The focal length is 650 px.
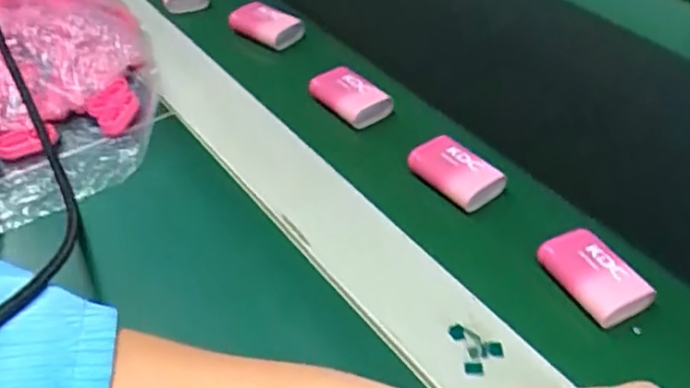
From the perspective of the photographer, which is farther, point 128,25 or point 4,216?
point 128,25

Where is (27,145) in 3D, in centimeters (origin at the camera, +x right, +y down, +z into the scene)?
(-18.5, -2.8, 38.0)

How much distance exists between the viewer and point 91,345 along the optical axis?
21.5cm

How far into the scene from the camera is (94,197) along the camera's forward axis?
14.48 inches

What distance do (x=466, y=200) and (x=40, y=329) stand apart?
22.8cm

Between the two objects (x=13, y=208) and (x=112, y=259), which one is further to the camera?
(x=112, y=259)

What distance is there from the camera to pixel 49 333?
219mm

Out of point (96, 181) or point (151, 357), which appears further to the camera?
point (96, 181)

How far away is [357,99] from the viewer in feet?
1.381

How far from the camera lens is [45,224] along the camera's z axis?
1.166 feet

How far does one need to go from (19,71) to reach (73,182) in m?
0.080

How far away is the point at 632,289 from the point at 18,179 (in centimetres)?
33.0

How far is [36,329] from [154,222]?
190mm

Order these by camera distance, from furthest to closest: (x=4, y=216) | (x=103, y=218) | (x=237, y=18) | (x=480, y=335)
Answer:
(x=237, y=18) > (x=103, y=218) > (x=4, y=216) > (x=480, y=335)

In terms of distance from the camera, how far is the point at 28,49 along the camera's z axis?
40.8cm

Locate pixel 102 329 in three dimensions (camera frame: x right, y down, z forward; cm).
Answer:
(-8.3, 4.6, 22.2)

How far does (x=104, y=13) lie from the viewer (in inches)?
18.08

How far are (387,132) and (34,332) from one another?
0.260 metres

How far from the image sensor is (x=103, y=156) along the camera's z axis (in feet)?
1.262

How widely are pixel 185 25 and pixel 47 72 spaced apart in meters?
0.156

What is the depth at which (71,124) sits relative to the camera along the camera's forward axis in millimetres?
403

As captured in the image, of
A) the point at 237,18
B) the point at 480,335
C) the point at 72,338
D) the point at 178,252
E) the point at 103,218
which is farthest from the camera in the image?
the point at 237,18

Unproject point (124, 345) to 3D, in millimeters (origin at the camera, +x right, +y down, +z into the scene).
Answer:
(-76, 52, 224)
